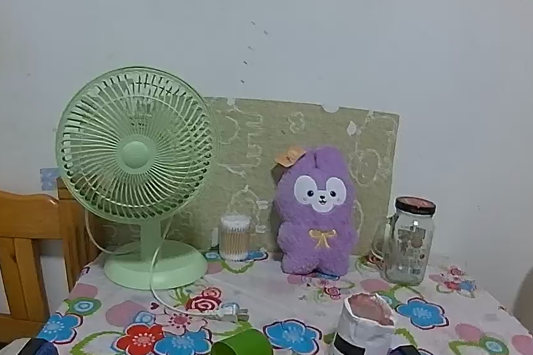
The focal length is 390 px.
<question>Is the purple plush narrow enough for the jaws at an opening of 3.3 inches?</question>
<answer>nope</answer>
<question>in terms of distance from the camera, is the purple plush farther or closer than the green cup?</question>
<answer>farther</answer>
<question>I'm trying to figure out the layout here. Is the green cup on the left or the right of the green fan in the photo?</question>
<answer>right</answer>
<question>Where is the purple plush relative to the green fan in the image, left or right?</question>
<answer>right</answer>
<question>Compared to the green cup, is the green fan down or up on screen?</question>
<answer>up</answer>
